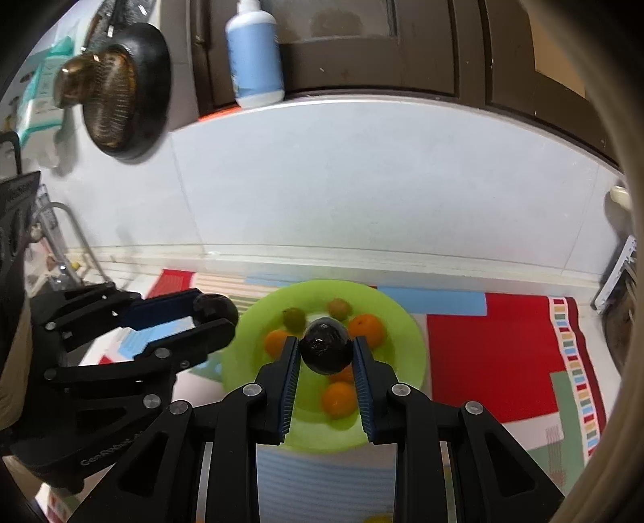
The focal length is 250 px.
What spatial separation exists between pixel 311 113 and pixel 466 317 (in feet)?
0.995

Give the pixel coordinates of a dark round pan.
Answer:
(124, 89)

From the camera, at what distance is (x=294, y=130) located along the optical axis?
229mm

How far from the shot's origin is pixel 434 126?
19.9cm

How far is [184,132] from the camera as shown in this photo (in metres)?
0.239

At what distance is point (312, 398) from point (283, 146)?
0.265m

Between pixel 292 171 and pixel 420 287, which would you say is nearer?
pixel 292 171

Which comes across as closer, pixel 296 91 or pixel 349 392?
pixel 349 392

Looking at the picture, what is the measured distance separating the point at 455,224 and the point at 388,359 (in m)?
0.175

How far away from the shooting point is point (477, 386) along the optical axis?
0.693 ft

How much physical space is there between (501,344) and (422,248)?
16.3 centimetres

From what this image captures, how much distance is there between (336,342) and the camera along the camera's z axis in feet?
0.356

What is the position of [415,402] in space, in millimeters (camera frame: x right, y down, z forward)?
(29, 41, 68)

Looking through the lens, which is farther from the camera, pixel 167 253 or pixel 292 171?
pixel 167 253

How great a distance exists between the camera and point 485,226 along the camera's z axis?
10.04 inches

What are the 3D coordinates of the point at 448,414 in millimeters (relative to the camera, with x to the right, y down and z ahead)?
(40, 45, 65)

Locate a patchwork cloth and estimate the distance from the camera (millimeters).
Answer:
(495, 354), 235 millimeters

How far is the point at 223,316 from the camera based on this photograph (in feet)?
0.442

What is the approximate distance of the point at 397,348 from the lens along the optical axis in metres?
0.249
